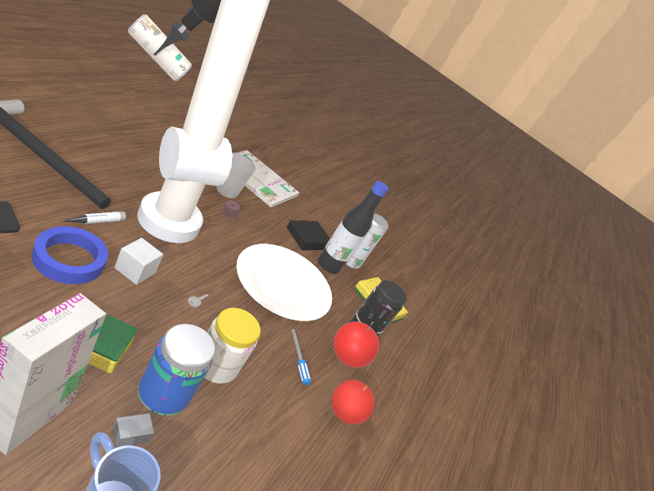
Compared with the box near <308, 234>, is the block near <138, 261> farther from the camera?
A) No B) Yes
A)
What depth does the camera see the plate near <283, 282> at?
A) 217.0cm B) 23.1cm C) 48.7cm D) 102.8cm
D)
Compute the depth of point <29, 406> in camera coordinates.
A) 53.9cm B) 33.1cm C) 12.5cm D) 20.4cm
A)
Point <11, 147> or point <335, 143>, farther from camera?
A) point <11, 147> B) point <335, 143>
B)
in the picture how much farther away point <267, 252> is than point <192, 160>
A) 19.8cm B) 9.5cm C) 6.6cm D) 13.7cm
A)
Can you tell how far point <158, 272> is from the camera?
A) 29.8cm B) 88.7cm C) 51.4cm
B)
